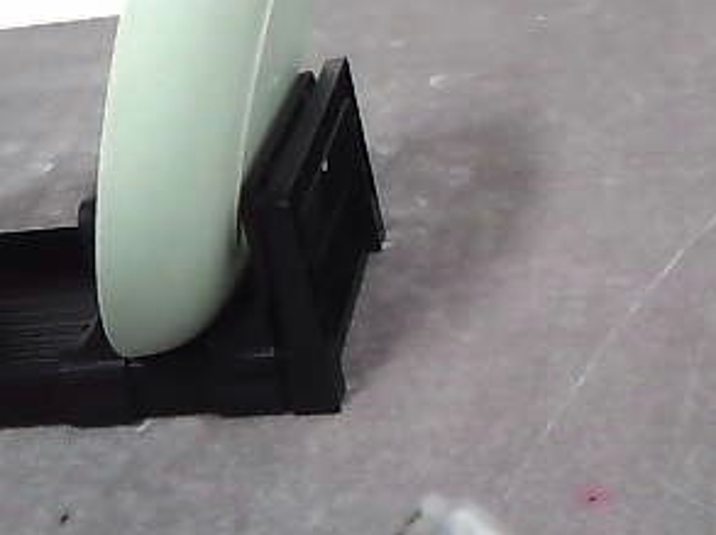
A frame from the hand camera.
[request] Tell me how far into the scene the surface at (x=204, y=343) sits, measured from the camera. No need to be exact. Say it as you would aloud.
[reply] three hundred sixty-nine millimetres
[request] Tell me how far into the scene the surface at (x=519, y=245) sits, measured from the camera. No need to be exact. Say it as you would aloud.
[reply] four hundred thirty-four millimetres
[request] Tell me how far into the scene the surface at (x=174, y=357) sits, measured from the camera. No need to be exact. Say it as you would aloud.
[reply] three hundred sixty-seven millimetres
